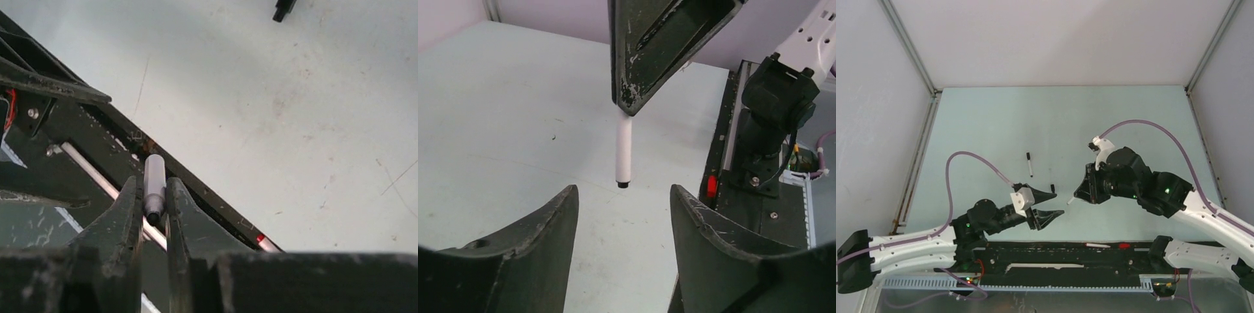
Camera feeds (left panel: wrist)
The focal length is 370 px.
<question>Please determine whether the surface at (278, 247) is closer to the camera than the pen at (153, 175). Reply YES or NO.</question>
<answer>NO</answer>
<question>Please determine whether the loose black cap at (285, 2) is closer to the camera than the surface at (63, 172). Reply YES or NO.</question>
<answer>YES</answer>
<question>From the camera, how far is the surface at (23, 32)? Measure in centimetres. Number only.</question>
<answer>45.4</answer>
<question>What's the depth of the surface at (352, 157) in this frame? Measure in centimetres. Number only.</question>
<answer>33.2</answer>
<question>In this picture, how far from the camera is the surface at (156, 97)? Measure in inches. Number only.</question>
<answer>15.5</answer>
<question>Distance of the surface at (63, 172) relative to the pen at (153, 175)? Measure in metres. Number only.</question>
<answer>0.330</answer>
